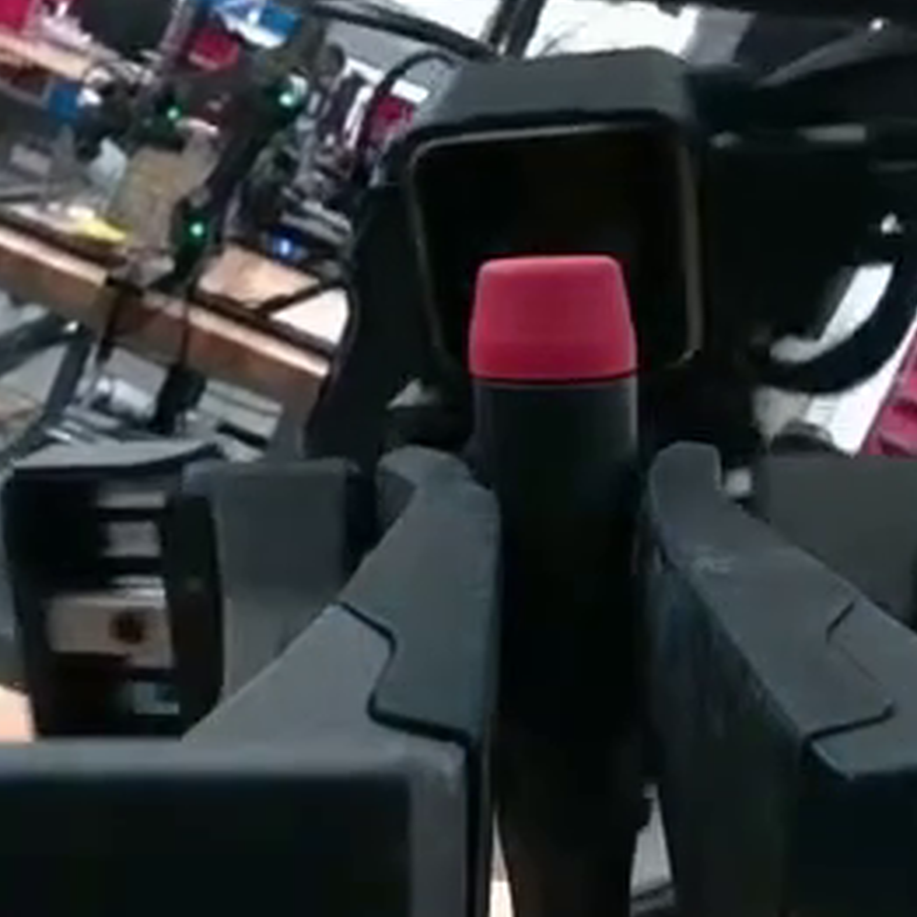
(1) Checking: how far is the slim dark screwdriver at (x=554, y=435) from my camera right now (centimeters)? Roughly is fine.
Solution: 9 cm.
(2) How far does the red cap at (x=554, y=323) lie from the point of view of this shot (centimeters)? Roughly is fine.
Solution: 9 cm.
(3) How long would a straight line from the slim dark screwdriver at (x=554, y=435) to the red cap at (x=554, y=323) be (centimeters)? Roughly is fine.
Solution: 1 cm.
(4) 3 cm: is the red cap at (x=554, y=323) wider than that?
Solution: No.
